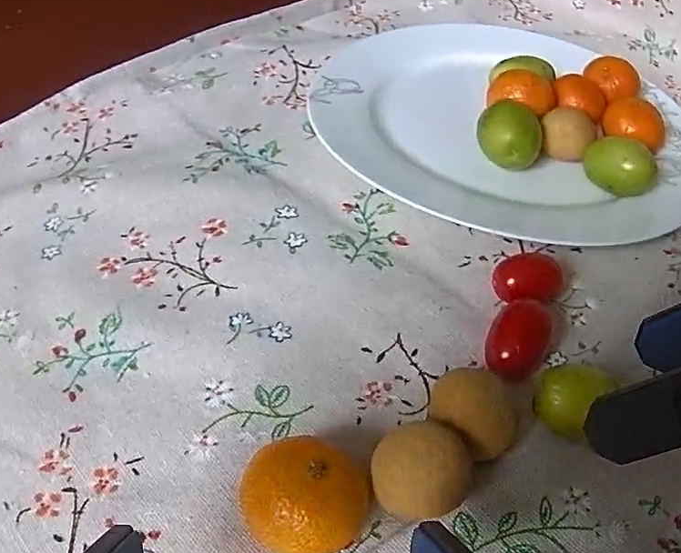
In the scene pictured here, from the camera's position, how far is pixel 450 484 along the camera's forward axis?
174 mm

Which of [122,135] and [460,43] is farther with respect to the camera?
[460,43]

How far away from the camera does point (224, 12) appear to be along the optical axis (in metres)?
0.399

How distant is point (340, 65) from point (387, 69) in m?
0.027

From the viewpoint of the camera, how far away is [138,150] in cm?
32.2

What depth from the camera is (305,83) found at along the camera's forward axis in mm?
366

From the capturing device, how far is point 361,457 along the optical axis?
0.201 meters

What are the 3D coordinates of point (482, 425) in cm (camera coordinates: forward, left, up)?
(18.6, -4.1, -4.1)

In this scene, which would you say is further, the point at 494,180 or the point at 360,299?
the point at 494,180

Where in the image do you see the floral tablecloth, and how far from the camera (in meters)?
[25,329], 0.241 meters

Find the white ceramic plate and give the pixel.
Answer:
[398, 129]

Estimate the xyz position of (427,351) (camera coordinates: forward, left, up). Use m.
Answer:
(0.232, -0.030, -0.025)

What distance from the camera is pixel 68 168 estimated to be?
31.6cm

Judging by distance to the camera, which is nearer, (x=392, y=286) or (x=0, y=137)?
(x=392, y=286)

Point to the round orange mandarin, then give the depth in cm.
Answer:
[304, 495], 16.6 cm

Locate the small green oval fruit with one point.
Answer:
(573,397)

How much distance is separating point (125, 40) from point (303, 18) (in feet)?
0.404

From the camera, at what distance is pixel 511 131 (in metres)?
0.288

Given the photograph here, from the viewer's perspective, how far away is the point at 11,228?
286 millimetres

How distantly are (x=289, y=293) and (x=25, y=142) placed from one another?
18.2cm

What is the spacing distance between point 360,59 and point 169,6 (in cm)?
11.6
